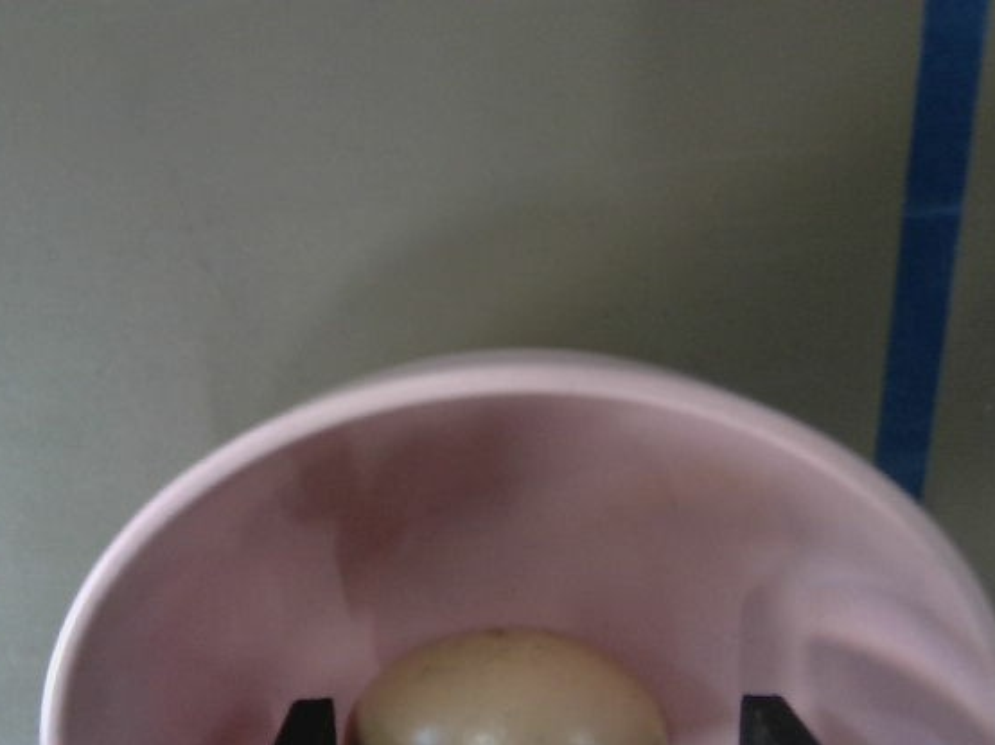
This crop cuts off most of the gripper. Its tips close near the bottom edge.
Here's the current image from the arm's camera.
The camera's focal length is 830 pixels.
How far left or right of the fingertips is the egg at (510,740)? 0.6 cm left.
